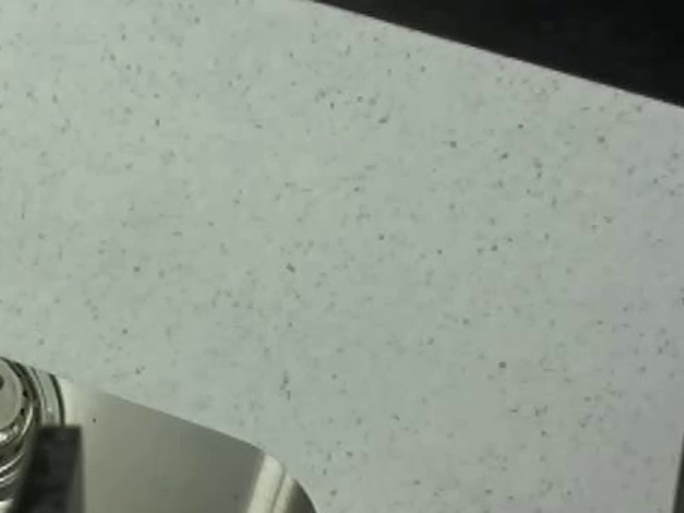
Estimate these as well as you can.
Guess how far the spot at (132, 281) is from the lens. I need it in cm. That's 37.9 cm.
Find the depth of the spot at (414, 326). I need it in cm. It's 37.4 cm away.
What distance is the spot at (309, 116) from the camera at (cm)? About 36.1 cm from the camera.
How far into the scene is the spot at (542, 80), counting from the camera (cm)? About 35.4 cm.
